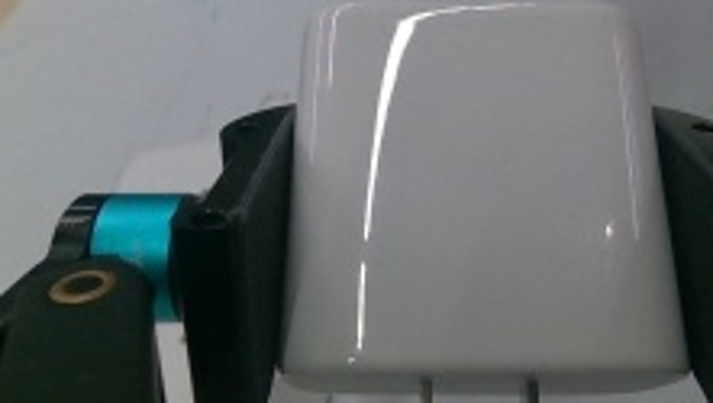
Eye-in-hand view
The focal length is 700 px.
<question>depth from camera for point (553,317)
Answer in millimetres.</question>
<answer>86 mm from the camera.</answer>
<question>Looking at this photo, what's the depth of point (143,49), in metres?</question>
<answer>I'd say 0.380 m.</answer>
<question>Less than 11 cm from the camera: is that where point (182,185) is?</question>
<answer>no</answer>
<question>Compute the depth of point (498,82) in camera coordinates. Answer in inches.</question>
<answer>Close to 3.7 in.</answer>
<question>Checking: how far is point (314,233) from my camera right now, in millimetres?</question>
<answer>It's 93 mm away.</answer>
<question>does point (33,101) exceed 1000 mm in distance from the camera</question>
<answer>no</answer>
